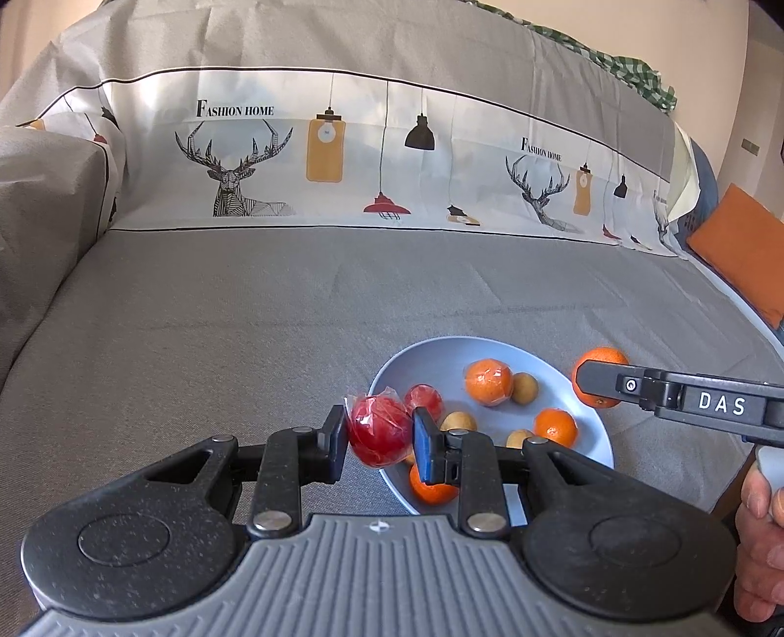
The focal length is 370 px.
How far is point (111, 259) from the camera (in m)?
0.34
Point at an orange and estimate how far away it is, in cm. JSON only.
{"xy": [556, 425], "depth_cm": 24.6}
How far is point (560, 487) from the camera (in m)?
0.07
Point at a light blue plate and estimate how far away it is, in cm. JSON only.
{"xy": [436, 361], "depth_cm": 30.6}
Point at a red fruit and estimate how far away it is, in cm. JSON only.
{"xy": [426, 397], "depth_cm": 25.3}
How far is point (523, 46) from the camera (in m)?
0.55
